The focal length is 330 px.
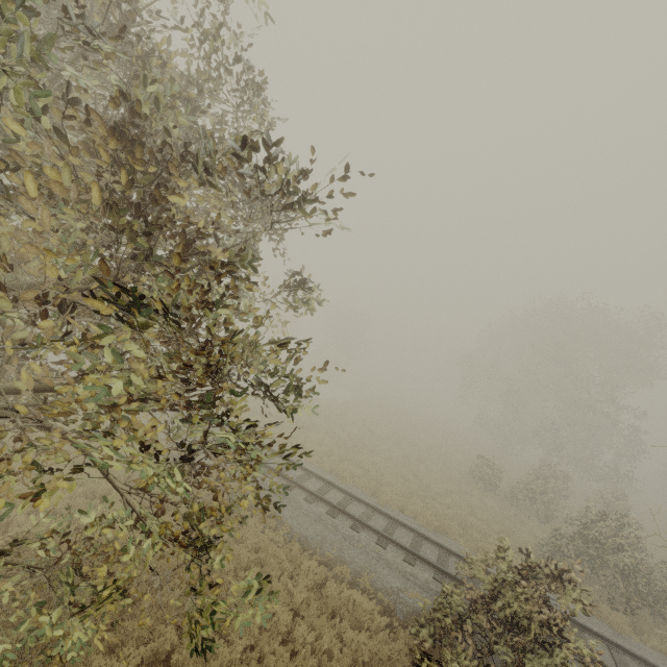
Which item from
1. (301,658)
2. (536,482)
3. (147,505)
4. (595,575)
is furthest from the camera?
(536,482)

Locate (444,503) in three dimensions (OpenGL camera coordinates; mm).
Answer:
(5881, -9029, -17672)

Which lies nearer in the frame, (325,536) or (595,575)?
(325,536)

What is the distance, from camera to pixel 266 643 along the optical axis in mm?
7113

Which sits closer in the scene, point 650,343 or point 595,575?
point 595,575

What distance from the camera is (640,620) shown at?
12.3 meters

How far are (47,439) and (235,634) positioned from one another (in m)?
6.71

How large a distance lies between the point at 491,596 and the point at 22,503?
907 cm

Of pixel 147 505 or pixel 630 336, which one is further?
pixel 630 336

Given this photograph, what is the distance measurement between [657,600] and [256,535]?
1702cm

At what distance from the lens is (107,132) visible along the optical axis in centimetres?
271

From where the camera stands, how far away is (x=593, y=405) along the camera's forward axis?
27344 mm

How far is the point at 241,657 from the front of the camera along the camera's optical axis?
6586mm

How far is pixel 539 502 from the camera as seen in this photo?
820 inches

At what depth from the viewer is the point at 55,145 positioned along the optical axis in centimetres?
287

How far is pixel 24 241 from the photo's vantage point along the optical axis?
303cm

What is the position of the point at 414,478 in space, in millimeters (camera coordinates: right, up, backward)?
(4726, -8508, -19516)

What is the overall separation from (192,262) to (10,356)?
2099 mm

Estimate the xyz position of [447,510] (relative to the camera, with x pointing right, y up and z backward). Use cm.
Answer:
(562, -870, -1642)

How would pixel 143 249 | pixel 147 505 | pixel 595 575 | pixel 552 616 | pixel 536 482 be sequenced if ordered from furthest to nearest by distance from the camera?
pixel 536 482, pixel 595 575, pixel 147 505, pixel 552 616, pixel 143 249
